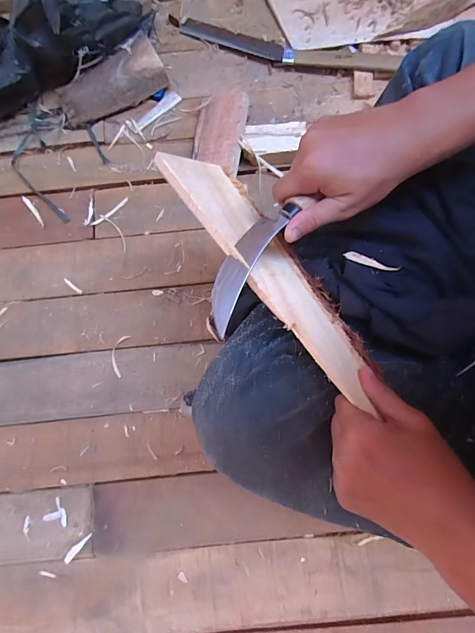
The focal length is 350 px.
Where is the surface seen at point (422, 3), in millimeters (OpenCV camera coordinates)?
(302, -511, 569)

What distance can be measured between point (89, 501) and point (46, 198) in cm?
46.7

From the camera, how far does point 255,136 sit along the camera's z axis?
534mm

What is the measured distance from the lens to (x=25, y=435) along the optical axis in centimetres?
50.5

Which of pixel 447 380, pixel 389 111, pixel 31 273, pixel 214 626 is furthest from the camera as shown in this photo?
pixel 31 273

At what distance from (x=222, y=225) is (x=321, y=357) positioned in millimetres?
139

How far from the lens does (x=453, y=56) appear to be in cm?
36.6

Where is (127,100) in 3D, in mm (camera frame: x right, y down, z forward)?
(-182, -357, 575)

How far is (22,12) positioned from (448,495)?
74.4 cm

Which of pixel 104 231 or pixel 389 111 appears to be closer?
pixel 389 111

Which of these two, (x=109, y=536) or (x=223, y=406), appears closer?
(x=223, y=406)

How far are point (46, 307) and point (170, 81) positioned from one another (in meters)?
0.426

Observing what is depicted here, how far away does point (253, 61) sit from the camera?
0.589m

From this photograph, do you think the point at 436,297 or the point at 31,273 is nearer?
the point at 436,297

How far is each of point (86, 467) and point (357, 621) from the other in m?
0.417

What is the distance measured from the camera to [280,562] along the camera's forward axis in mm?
467

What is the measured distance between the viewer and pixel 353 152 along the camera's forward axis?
265 mm

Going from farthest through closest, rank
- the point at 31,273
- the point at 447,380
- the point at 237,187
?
the point at 31,273 → the point at 237,187 → the point at 447,380

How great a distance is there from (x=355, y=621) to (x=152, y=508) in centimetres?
30.2

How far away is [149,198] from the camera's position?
0.557 metres

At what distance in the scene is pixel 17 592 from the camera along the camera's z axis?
0.465m

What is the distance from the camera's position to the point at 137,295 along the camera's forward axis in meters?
0.537

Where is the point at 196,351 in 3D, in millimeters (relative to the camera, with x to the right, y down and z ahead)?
(-60, 52, 512)
